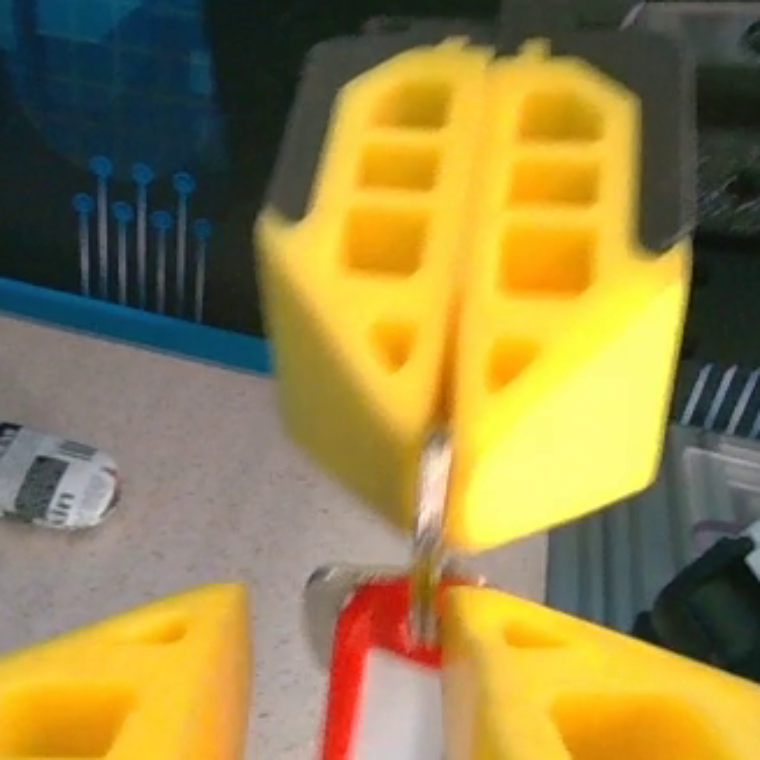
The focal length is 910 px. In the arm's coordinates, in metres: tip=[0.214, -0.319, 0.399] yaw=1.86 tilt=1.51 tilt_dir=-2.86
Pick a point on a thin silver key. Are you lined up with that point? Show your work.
Thin silver key: pixel (428, 489)
Where the gripper would land, going straight down: below the picture
Gap right in the picture ≈ 0.007 m
Gap up in the picture ≈ 0.005 m
Picture right, in the arm's axes = (cos(yaw), sin(yaw)) = (cos(1.86), sin(1.86)) = (-0.285, 0.958)
Picture up, in the arm's axes = (-sin(yaw), cos(yaw)) = (-0.958, -0.285)
Move = gap right × picture right + gap up × picture up = 0.007 × (-0.285, 0.958) + 0.005 × (-0.958, -0.285) = (-0.007, 0.005) m
Goal = tip + move = (0.214, -0.319) + (-0.007, 0.005) = (0.207, -0.314) m
Distance to move = √((-0.007)² + 0.005²) = 0.009 m
Lined up (within 0.02 m)? 0.009 < 0.02, so yes
